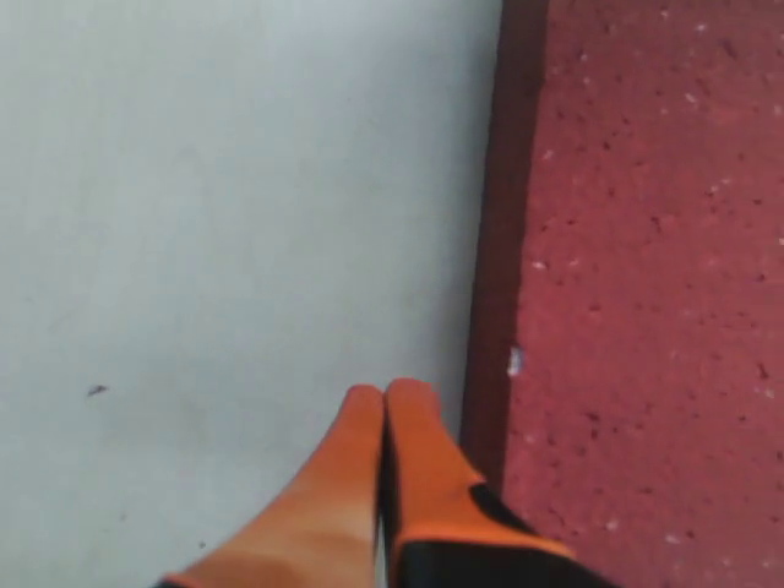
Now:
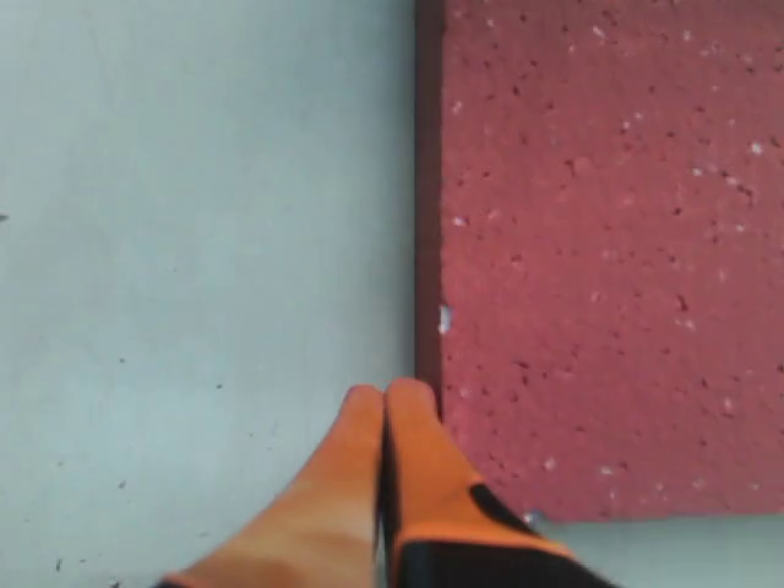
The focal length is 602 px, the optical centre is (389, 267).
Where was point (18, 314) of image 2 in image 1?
[113, 488]
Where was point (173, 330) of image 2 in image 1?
hidden
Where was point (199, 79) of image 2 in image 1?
[313, 257]
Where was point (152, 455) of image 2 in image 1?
out of view
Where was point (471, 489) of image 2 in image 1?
on the gripper
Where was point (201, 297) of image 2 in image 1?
hidden
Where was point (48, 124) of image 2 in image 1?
[164, 296]
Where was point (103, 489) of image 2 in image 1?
out of view
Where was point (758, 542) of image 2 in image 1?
out of view
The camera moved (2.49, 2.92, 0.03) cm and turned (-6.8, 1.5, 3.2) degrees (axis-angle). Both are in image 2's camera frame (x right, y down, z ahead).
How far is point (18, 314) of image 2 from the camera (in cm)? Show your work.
Match in image 1: (113, 488)
Lens distortion: small
Corrected for the turn = (113, 488) rotated by (6.8, -1.5, -3.2) degrees = (115, 427)
Parallax in y = 427 - 314 = 113 px
Pixels from centre = 427 - 267 = 160 px
Depth = (focal length × move down - pixels from centre × move ahead) / parallax = (602 × 2.92 - 160 × 0.03) / 113 = (1757.84 - 4.8) / 113 = 1753.04 / 113 = 15.5 cm
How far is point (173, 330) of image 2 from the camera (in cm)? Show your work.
Match in image 1: hidden, so can't triangulate
Estimated depth ≈ 16.1 cm
